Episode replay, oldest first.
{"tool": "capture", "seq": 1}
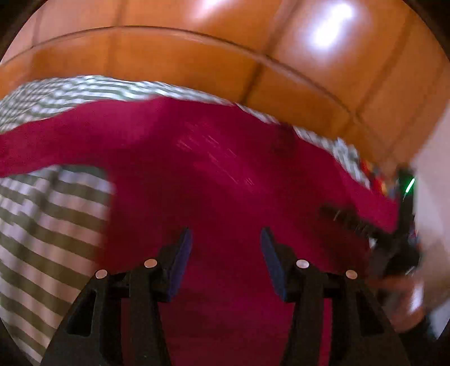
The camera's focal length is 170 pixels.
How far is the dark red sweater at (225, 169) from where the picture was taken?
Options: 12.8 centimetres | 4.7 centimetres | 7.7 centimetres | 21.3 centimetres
21.3 centimetres
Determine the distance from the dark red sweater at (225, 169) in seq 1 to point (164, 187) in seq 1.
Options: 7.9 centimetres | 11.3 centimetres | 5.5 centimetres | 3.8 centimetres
7.9 centimetres
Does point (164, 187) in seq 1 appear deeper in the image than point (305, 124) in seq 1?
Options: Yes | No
No
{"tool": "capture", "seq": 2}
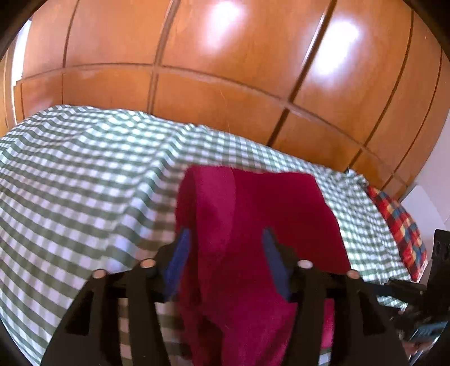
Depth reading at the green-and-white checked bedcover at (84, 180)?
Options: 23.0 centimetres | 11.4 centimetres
23.0 centimetres
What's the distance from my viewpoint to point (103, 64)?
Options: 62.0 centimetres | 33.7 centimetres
33.7 centimetres
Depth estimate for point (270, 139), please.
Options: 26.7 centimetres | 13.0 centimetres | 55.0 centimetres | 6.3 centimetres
55.0 centimetres
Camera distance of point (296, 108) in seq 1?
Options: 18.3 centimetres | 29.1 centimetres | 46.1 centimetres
46.1 centimetres
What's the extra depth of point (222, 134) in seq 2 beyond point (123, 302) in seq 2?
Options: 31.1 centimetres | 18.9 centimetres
31.1 centimetres
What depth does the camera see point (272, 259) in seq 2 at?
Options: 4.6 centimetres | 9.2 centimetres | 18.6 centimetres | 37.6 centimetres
9.2 centimetres
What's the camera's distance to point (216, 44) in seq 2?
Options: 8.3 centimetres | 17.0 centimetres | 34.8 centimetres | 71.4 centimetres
34.8 centimetres
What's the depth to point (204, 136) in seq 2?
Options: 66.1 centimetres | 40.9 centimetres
40.9 centimetres
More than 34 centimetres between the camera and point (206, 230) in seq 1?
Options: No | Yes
No
